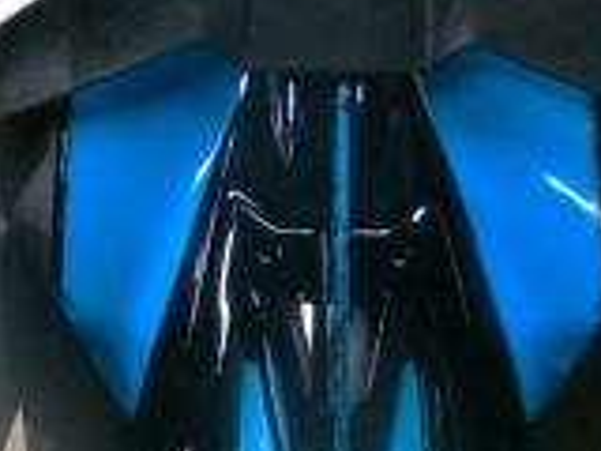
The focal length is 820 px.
**Question:** what depth is the point at <148, 291> at
(in centimeters)
**Answer:** The camera is separated from the point at <148, 291> by 7.5 cm.

**Question:** Can you tell how far the toy car at <339, 242> is from the camera in centimeters?
**Answer:** The distance between the lens and the toy car at <339, 242> is 7.6 cm.

**Question:** What's the range from the camera to the point at <77, 257> in centimeters?
**Answer:** From the viewpoint of this photo, the point at <77, 257> is 7.5 cm away.

